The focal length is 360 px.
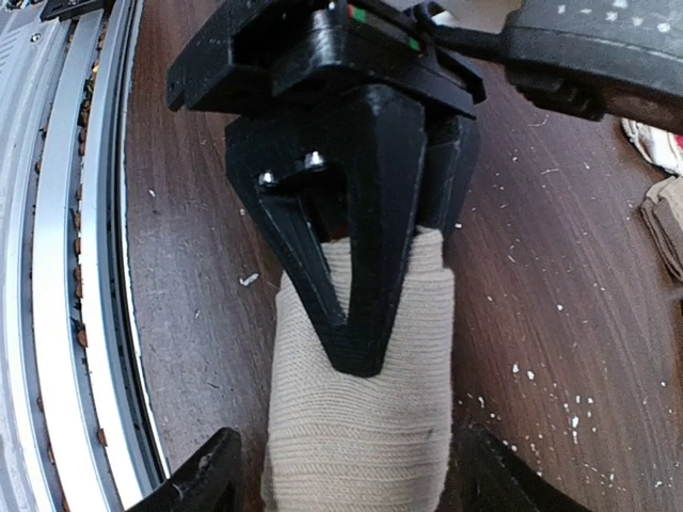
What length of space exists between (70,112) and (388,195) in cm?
20.1

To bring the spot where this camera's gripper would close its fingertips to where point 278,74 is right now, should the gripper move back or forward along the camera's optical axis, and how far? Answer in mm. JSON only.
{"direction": "back", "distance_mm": 19}

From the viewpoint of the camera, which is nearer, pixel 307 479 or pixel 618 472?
pixel 307 479

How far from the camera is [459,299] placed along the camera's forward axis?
0.160m

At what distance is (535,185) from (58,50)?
340 mm

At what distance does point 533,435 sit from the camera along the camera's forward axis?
0.141 m

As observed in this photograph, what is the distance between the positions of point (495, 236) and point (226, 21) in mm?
156

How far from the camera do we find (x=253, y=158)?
0.103m

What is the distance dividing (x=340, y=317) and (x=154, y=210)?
0.106 meters

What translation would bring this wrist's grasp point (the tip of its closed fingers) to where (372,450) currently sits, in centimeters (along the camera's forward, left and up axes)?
(-0.3, -0.6, 0.1)

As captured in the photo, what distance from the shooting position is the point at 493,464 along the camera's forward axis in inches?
2.73

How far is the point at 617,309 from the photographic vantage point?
17.5 centimetres

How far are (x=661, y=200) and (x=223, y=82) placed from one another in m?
0.310

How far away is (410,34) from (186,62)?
62 mm

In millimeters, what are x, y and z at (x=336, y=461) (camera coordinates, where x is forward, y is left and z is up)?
(88, 3, -57)

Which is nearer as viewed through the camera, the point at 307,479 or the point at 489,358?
the point at 307,479

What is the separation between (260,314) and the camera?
14.2cm

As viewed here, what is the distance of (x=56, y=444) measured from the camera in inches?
4.05

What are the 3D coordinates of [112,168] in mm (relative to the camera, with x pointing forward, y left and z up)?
(153, 118, 43)

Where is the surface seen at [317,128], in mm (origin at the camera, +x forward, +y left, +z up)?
(84, 7, 30)

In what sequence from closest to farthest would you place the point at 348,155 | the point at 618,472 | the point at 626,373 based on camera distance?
the point at 348,155 < the point at 618,472 < the point at 626,373

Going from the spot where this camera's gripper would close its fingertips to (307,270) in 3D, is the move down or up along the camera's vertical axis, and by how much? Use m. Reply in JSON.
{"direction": "up", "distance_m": 0.050}

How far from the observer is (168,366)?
12.8cm

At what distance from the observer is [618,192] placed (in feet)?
0.699

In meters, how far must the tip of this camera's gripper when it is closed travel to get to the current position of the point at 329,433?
0.008

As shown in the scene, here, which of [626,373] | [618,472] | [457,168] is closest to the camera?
[457,168]

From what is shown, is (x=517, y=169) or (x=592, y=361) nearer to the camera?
(x=592, y=361)
